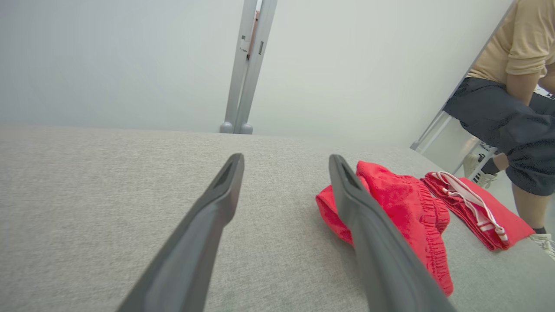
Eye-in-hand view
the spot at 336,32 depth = 64.1 cm
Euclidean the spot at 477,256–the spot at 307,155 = 30.1 cm
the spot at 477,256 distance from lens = 30.0 cm
